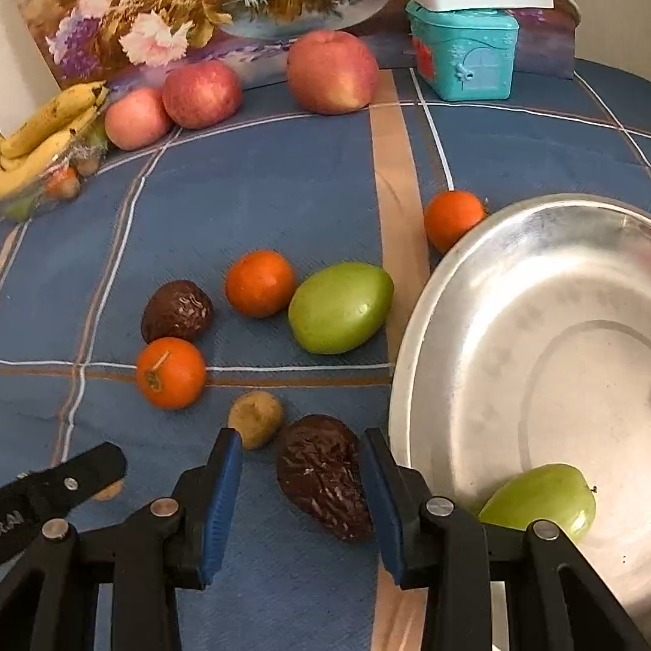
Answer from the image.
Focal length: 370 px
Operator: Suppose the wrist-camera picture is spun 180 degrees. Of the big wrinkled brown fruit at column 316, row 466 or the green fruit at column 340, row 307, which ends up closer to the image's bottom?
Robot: the green fruit
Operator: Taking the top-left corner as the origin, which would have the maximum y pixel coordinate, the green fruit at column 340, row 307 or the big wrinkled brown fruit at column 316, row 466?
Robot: the big wrinkled brown fruit
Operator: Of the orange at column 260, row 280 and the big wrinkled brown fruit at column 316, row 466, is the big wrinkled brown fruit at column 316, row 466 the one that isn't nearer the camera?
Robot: no
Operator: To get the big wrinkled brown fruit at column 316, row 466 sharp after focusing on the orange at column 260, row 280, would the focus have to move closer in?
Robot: yes
